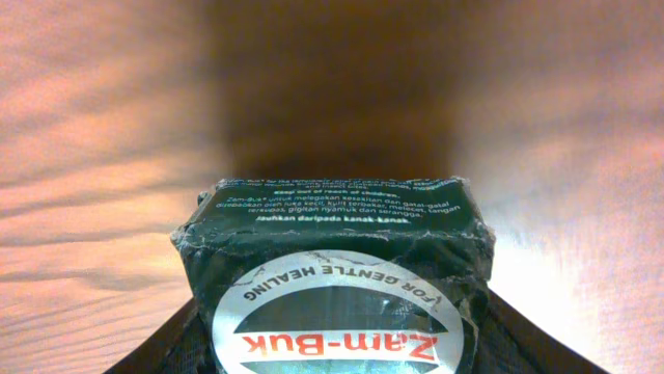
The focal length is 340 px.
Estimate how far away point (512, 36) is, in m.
0.08
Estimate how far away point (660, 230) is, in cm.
9.8
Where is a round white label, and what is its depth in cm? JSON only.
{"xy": [298, 281], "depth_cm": 6.3}
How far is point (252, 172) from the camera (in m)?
0.11
